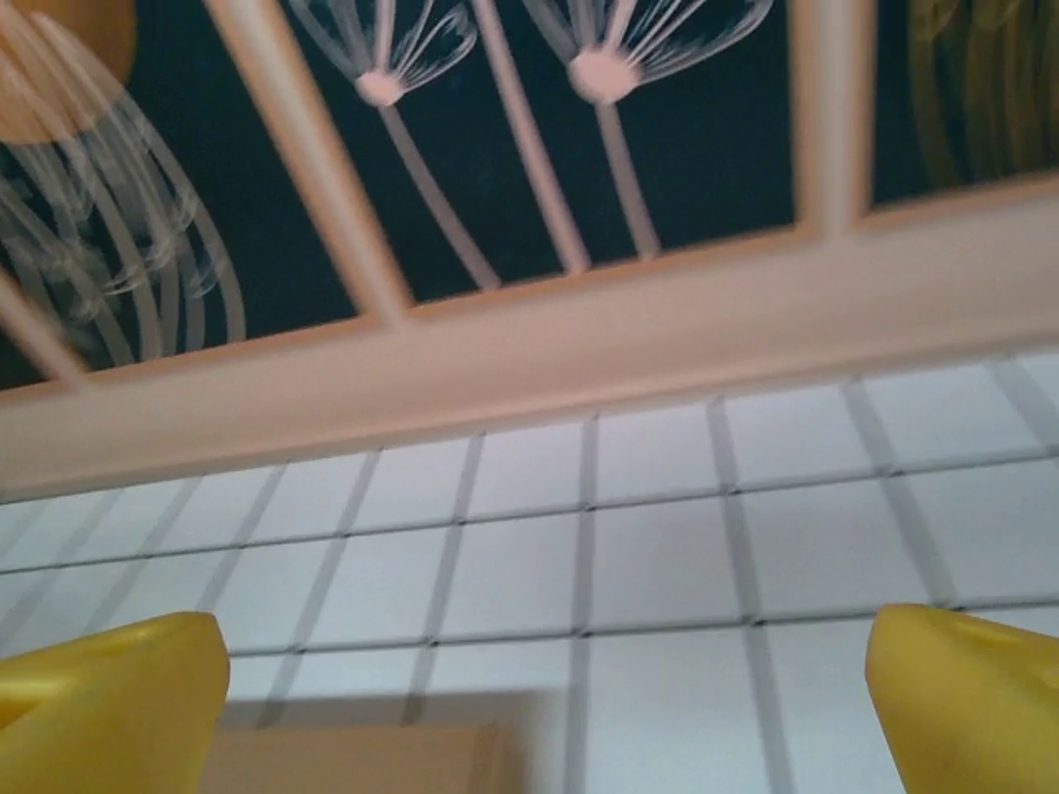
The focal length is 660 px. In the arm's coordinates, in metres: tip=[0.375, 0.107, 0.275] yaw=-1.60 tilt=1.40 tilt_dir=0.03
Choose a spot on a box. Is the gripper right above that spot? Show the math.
Box: pixel (356, 761)
Going straight down, the gripper lands: below the image
Gap right in the image ≈ -0.187 m
Gap up in the image ≈ 0.116 m
Image right, in the arm's axes = (cos(yaw), sin(yaw)) = (cos(-1.60), sin(-1.60)) = (-0.029, -1.000)
Image up, in the arm's axes = (-sin(yaw), cos(yaw)) = (1.000, -0.029)
Move = gap right * image right + gap up * image up = -0.187 * (-0.029, -1.000) + 0.116 * (1.000, -0.029) = (0.121, 0.184) m
New position = tip + move = (0.375, 0.107) + (0.121, 0.184) = (0.496, 0.291) m
Length of the move = sqrt(0.121^2 + 0.184^2) = 0.220 m
Lined up (within 0.02 m)? 0.220 >= 0.02, so no
